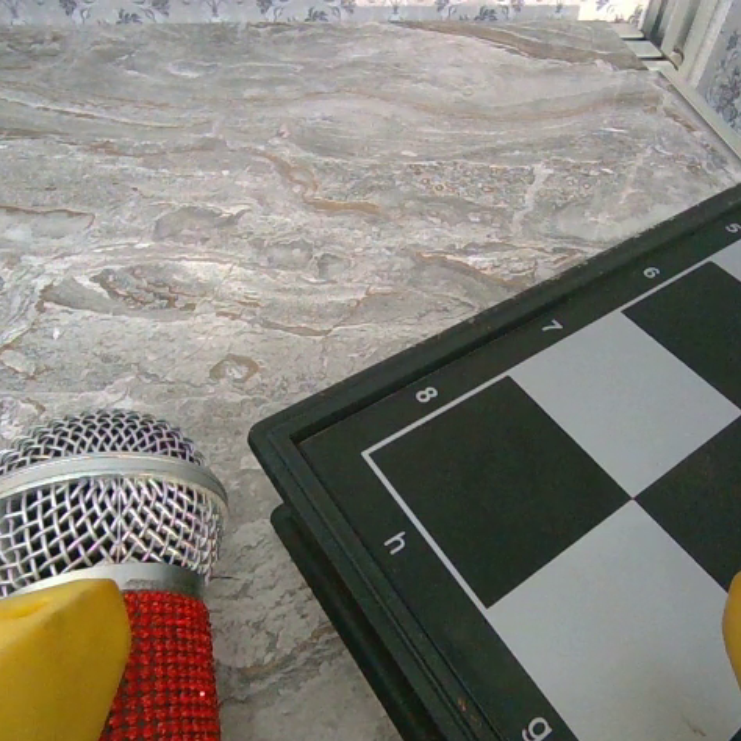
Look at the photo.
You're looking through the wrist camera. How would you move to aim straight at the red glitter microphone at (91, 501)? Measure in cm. 6.1 to the left, then 0.4 up
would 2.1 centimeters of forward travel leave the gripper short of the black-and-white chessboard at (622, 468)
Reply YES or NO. YES
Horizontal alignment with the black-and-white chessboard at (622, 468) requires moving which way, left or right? right
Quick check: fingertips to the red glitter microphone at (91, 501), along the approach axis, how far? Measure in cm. 2.1
